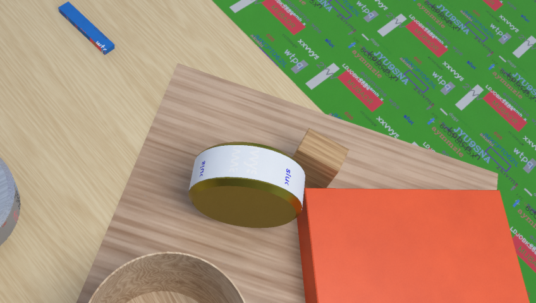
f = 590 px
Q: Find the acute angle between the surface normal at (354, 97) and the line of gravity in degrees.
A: 0 degrees.
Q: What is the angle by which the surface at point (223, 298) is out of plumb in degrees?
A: 4 degrees.
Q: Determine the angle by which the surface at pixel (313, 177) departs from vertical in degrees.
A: 0 degrees.
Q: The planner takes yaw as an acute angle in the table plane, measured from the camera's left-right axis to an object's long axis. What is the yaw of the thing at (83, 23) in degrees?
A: 42 degrees.
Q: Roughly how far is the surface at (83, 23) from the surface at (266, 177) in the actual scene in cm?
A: 24.0 cm.
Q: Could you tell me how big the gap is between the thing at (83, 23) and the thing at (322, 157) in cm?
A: 18.5 cm.
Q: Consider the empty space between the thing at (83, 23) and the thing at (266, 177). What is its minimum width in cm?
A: 14.5 cm.
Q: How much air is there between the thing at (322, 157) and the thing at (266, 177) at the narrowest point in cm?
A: 1.6 cm.
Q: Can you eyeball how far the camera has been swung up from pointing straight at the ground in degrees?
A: 29 degrees.
